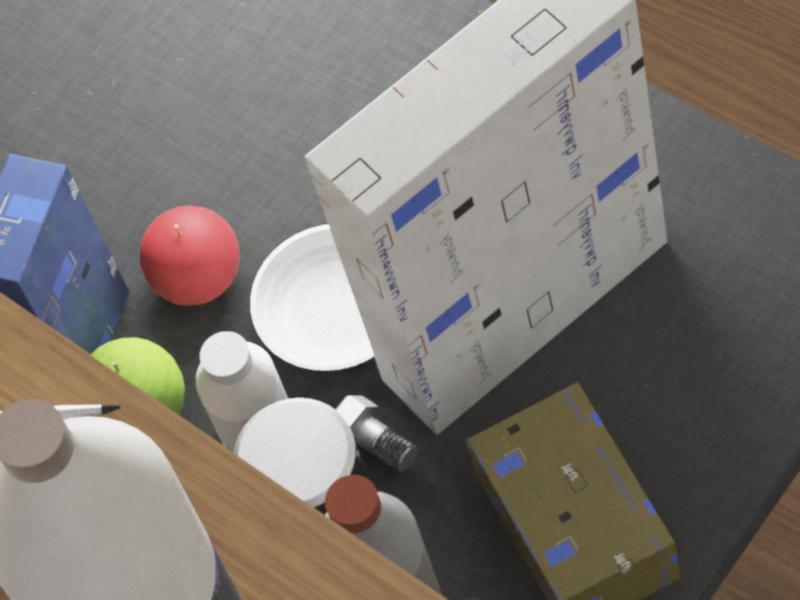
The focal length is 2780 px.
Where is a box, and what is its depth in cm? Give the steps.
Location: (573, 503)
Opposite edges: (514, 542), (633, 474)
Size in the image = √((633 - 514)² + (542 - 474)²) = 137 px
Real size ≈ 8.5 cm
Depth = focal length × real size / size in the image = 2780 × 8.5 / 137 = 172.5 cm
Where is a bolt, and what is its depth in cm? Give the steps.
Location: (376, 433)
Opposite edges: (343, 400), (407, 467)
Size in the image = √((407 - 343)² + (467 - 400)²) = 93 px
Real size ≈ 5.9 cm
Depth = focal length × real size / size in the image = 2780 × 5.9 / 93 = 176.4 cm
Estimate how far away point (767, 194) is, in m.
1.808
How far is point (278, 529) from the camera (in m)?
1.416
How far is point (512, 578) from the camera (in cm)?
171.0
